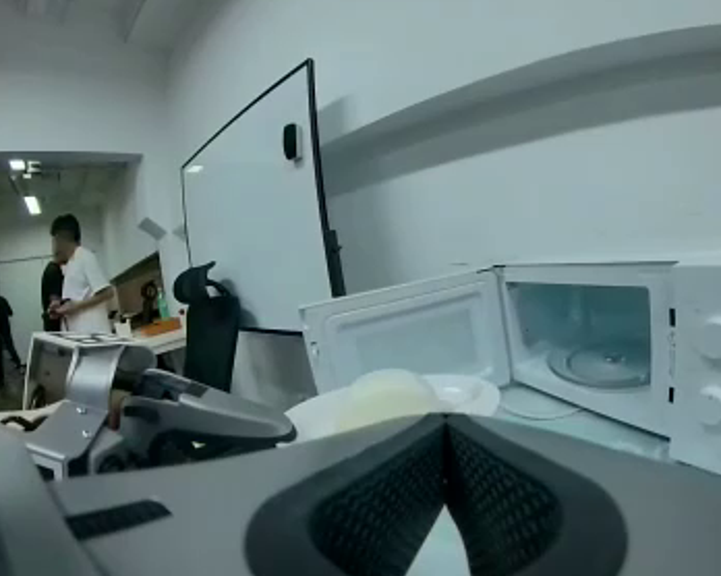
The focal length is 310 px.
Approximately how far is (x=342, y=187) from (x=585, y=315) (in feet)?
3.42

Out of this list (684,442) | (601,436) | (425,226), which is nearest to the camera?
(684,442)

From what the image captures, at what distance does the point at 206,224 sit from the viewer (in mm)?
1571

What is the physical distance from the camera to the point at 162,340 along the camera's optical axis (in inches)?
80.03

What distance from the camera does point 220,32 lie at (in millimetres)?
1687

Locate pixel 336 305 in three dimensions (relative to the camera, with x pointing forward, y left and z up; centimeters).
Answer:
(51.0, 3.8, -2.8)

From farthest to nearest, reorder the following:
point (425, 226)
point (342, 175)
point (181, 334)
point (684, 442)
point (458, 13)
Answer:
point (181, 334) → point (342, 175) → point (425, 226) → point (458, 13) → point (684, 442)

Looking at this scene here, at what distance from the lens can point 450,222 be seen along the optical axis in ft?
3.27

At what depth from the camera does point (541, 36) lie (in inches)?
21.52

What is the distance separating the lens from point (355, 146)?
115.9 cm

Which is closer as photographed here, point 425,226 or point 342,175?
point 425,226

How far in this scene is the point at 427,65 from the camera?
2.560 ft

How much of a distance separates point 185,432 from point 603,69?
1089 mm

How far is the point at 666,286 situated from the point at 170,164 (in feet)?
10.03

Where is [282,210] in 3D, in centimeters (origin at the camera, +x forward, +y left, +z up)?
(109.4, 27.7, 26.5)

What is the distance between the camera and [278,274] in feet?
3.84

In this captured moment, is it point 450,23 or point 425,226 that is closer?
point 450,23

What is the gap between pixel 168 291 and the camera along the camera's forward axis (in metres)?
2.75

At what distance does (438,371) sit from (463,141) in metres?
0.74

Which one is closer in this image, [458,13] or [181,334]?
[458,13]

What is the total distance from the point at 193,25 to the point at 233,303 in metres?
2.45

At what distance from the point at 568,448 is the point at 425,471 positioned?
0.04 metres

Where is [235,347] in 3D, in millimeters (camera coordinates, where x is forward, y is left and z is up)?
(1283, 508, -239)
